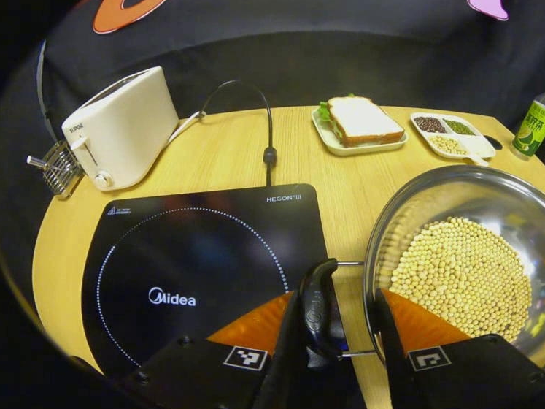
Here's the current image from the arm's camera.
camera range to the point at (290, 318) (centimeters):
11.4
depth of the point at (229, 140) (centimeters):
38.7
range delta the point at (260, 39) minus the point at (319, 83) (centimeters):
-7.1
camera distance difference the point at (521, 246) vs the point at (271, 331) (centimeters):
4.0
